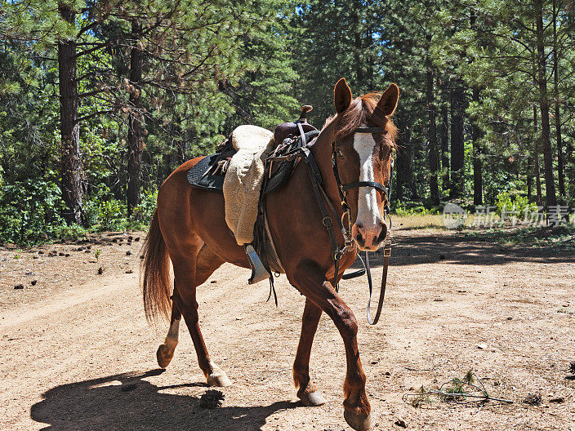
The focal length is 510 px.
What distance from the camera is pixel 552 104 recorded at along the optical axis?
1567cm

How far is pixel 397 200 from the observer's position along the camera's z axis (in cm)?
3128

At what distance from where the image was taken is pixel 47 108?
790 inches

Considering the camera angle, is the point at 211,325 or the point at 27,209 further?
the point at 27,209

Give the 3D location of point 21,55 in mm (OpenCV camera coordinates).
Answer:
(-7333, -4429, 14122)

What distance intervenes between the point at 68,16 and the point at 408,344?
13.5 meters

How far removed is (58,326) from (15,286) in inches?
113

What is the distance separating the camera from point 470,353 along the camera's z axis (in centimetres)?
489

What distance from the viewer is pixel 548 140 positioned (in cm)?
1522

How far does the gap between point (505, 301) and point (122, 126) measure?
1844cm

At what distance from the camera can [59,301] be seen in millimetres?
8639

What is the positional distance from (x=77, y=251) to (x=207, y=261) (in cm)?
850

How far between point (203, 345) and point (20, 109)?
17621 mm

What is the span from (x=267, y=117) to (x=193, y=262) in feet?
73.6

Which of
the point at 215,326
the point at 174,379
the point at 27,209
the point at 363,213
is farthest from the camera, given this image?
the point at 27,209

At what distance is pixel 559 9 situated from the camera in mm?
14088

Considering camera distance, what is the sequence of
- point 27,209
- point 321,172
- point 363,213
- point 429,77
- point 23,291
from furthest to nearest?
1. point 429,77
2. point 27,209
3. point 23,291
4. point 321,172
5. point 363,213

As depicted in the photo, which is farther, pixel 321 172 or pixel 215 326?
pixel 215 326

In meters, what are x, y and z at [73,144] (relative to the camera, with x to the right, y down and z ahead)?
(-6.20, -2.07, 14.77)

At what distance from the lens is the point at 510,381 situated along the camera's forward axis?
4.13 metres

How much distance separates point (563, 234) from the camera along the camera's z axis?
14.6 meters

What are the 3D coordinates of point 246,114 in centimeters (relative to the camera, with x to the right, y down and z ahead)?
(-198, -484, 2436)

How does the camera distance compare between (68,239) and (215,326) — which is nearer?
(215,326)
